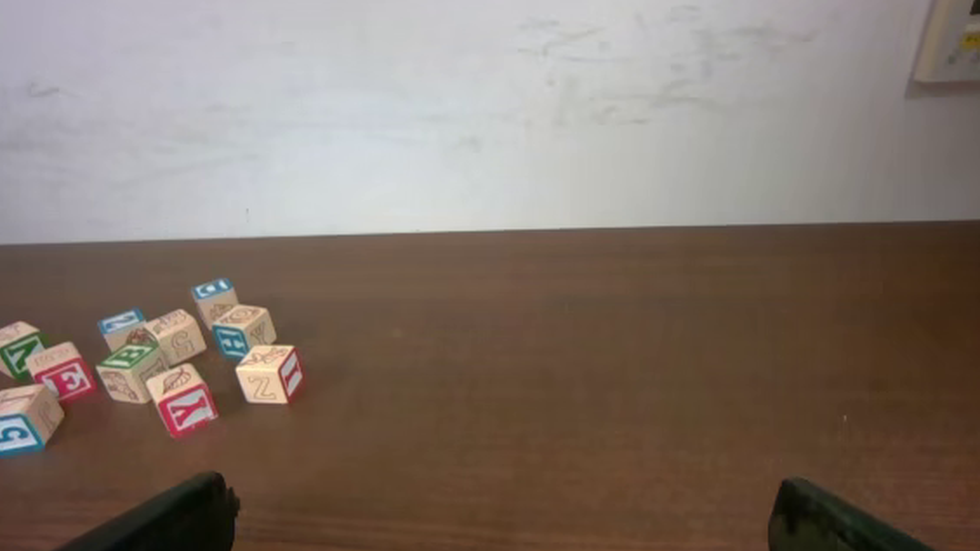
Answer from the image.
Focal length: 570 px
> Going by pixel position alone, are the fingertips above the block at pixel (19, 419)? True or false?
false
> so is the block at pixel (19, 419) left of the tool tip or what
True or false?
true
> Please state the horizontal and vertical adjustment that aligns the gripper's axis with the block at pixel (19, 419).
left: 30.4 cm, down: 14.6 cm
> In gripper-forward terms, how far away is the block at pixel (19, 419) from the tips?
21.5 cm
